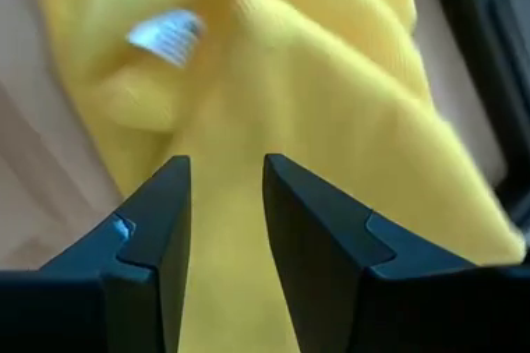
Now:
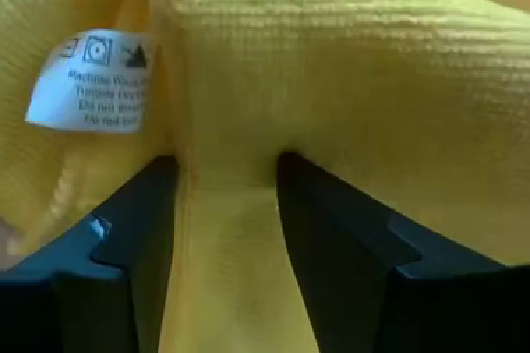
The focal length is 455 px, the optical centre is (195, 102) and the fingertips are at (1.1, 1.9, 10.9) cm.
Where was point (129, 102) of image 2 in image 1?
[181, 48]
